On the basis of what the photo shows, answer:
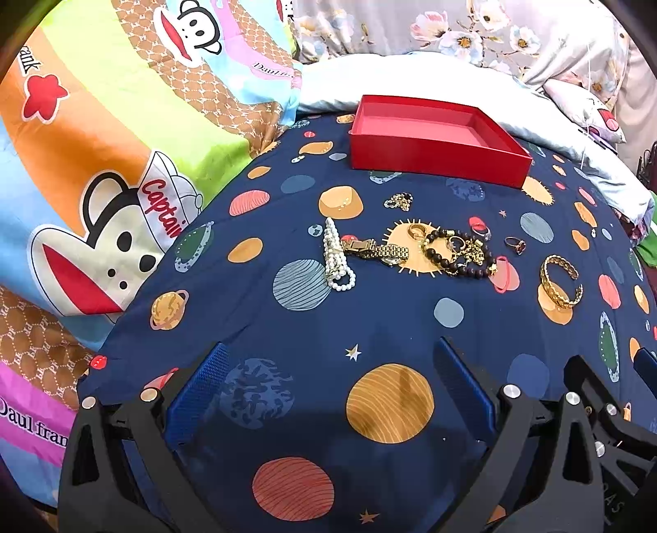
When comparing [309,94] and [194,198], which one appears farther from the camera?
[309,94]

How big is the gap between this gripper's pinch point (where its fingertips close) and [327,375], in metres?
0.041

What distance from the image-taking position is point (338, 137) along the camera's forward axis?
37.6 cm

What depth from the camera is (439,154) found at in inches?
10.12

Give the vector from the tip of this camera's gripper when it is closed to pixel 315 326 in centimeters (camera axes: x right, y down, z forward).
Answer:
(-0.9, 0.7, 4.5)

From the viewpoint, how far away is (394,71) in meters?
0.667

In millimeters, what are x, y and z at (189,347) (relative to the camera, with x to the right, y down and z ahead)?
(-107, 62, 167)

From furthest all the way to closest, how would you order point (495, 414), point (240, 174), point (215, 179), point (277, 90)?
point (277, 90) → point (240, 174) → point (215, 179) → point (495, 414)

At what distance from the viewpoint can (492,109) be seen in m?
0.406

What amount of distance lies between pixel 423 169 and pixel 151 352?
0.345 metres

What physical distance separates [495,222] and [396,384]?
7.90 inches

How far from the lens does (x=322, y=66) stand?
28.83 inches

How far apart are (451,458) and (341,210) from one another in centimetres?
23.3

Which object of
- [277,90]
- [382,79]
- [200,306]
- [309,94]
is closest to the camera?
[200,306]

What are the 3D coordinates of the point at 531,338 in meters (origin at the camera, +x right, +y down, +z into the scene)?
(0.159, 0.056, 0.145)

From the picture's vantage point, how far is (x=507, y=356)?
14.2 centimetres

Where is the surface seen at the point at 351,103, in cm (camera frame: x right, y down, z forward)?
(4.5, -32.9, 43.0)

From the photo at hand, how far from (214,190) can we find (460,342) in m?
0.326

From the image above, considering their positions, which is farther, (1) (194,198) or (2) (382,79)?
(2) (382,79)

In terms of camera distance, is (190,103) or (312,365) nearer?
(312,365)

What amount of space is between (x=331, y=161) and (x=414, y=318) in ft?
0.792

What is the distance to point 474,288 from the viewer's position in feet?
0.595

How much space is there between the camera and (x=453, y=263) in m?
0.190

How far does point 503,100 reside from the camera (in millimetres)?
504

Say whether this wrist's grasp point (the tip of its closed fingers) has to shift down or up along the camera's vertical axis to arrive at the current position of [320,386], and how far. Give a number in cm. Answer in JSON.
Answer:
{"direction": "down", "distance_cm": 4.1}

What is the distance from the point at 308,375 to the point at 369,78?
2.334 feet

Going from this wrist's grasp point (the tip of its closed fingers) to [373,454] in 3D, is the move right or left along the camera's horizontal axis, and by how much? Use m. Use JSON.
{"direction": "right", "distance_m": 0.026}
